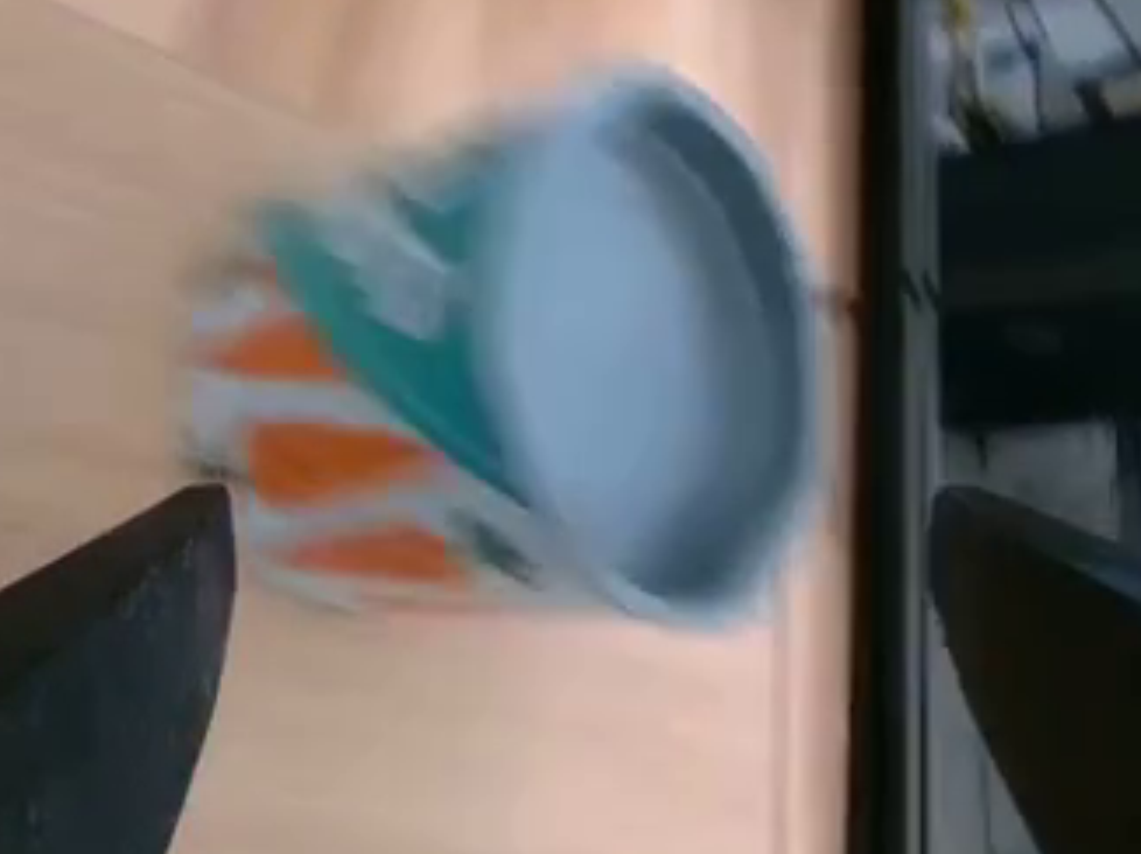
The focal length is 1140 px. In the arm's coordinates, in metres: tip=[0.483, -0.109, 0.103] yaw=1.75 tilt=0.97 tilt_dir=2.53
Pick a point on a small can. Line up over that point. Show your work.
Small can: pixel (505, 365)
Where the gripper would land: (459, 538)
Gap right in the image ≈ -0.005 m (as if seen from straight overhead; perspective puts the point's pixel right of the landing spot)
Gap up in the image ≈ 0.016 m
Image right, in the arm's axes = (cos(yaw), sin(yaw)) = (cos(1.75), sin(1.75)) = (-0.178, 0.984)
Image up, in the arm's axes = (-sin(yaw), cos(yaw)) = (-0.984, -0.178)
Move = gap right × image right + gap up × image up = -0.005 × (-0.178, 0.984) + 0.016 × (-0.984, -0.178) = (-0.015, -0.008) m
Goal = tip + move = (0.483, -0.109) + (-0.015, -0.008) = (0.468, -0.117) m
Length of the move = √((-0.015)² + (-0.008)²) = 0.017 m
Lined up before moving (within 0.02 m)? 0.017 < 0.02, so yes
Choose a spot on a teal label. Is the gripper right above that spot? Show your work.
Teal label: pixel (372, 253)
Where the gripper would land: (459, 538)
Gap right in the image ≈ -0.009 m
Gap up in the image ≈ 0.031 m
Image right, in the arm's axes = (cos(yaw), sin(yaw)) = (cos(1.75), sin(1.75)) = (-0.178, 0.984)
Image up, in the arm's axes = (-sin(yaw), cos(yaw)) = (-0.984, -0.178)
Move = gap right × image right + gap up × image up = -0.009 × (-0.178, 0.984) + 0.031 × (-0.984, -0.178) = (-0.029, -0.014) m
Goal = tip + move = (0.483, -0.109) + (-0.029, -0.014) = (0.454, -0.123) m
Length of the move = √((-0.029)² + (-0.014)²) = 0.032 m
Lined up (within 0.02 m)? 0.032 ≥ 0.02, so no
